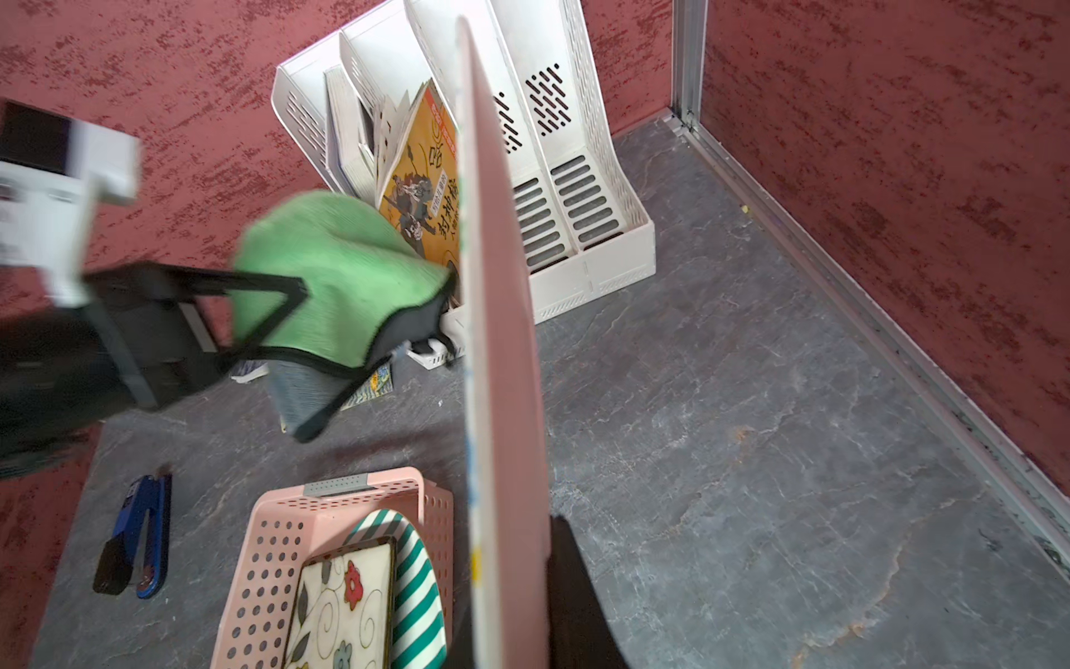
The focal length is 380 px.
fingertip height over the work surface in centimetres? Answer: 31.5
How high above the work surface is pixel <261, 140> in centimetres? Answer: 22.0
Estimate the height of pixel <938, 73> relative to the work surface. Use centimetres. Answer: 16.8
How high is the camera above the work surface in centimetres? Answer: 41.8
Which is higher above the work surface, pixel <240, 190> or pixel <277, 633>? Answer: pixel <240, 190>
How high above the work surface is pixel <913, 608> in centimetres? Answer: 0.0
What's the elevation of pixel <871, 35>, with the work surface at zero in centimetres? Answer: 16.9
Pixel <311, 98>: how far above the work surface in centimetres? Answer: 24.0
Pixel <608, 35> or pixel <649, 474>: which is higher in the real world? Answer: pixel <608, 35>
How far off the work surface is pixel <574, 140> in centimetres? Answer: 3.0
